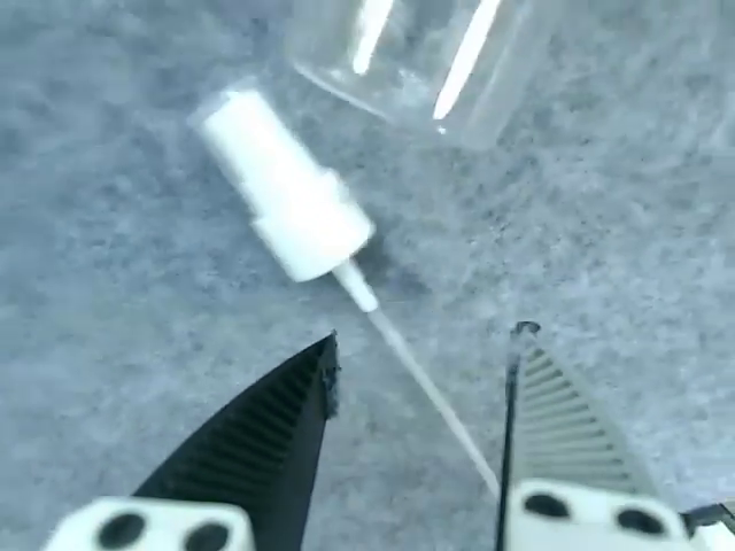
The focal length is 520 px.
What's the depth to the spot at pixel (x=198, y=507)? 7.7cm
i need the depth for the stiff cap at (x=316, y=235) 11.7cm
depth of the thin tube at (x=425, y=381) 15.6cm
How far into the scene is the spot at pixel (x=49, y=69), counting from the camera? 11.2cm
